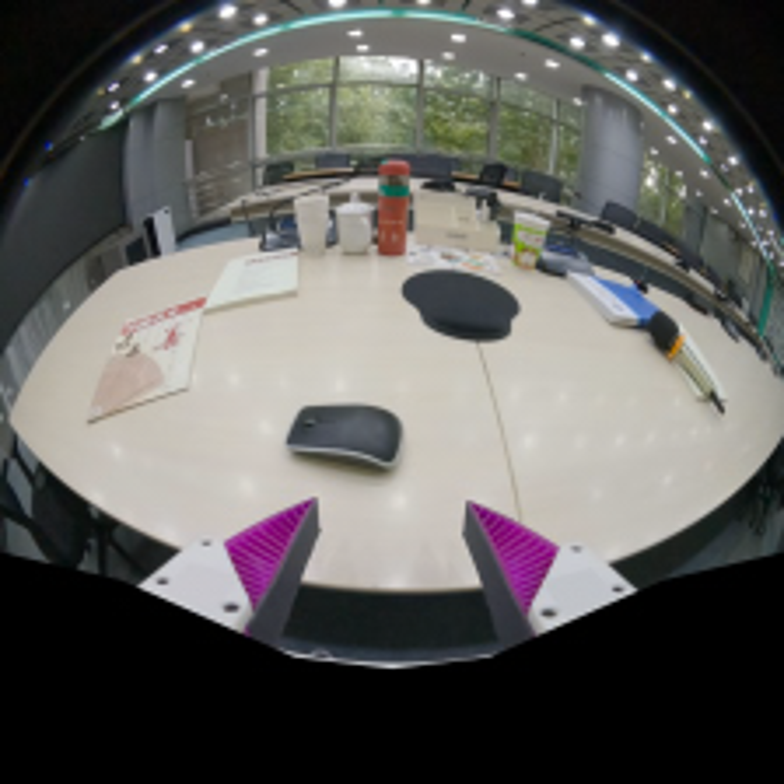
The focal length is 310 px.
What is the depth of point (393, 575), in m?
0.203
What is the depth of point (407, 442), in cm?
29.5
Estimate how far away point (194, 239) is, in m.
3.615
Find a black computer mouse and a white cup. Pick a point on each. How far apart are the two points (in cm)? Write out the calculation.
Black computer mouse: pixel (355, 435), depth ≈ 26.8 cm
White cup: pixel (313, 211), depth ≈ 55.7 cm
Offset in the image plane ≈ 44.3 cm
Depth offset = 55.7 - 26.8 = 28.9 cm
Distance = √(offset in the image plane² + depth offset²) = √(44.3² + 28.9²) = 52.9 cm
